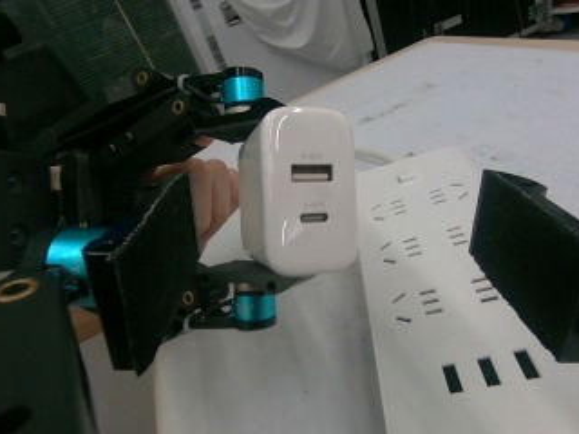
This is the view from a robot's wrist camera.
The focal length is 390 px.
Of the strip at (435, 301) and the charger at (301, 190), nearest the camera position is the charger.
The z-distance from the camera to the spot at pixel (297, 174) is 10.9cm.
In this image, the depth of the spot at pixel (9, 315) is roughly 6.1cm.
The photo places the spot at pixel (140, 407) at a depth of 23.4cm.
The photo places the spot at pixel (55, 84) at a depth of 165.6cm.
